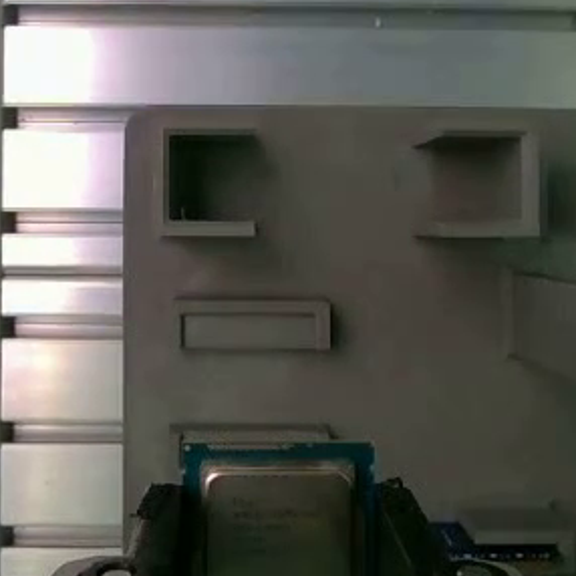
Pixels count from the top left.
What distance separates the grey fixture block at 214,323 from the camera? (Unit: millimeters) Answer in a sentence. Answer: The grey fixture block at 214,323 has a depth from the camera of 288 millimeters.
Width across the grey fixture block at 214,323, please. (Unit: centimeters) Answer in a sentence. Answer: The real width of the grey fixture block at 214,323 is roughly 1.9 centimeters.
